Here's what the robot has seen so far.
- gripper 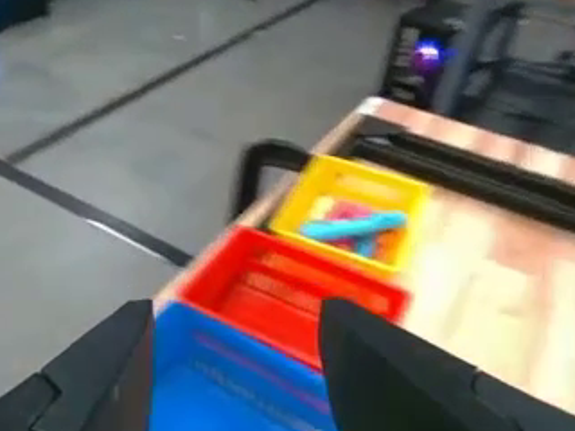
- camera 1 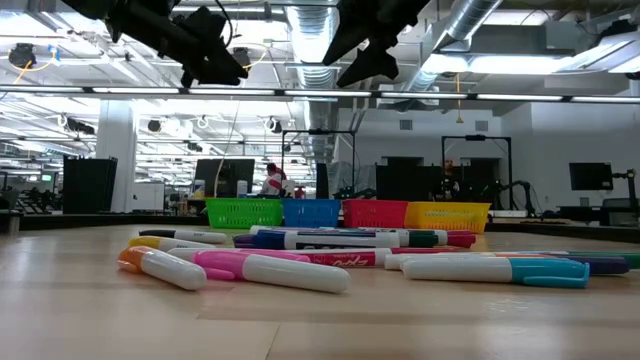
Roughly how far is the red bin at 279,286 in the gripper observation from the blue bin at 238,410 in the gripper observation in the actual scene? around 0.4ft
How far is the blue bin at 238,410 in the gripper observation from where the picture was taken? around 1.4ft
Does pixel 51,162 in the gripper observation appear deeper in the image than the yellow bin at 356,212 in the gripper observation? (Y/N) Y
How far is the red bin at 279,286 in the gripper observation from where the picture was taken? around 1.7ft
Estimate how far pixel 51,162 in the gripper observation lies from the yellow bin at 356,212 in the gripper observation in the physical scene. around 5.9ft
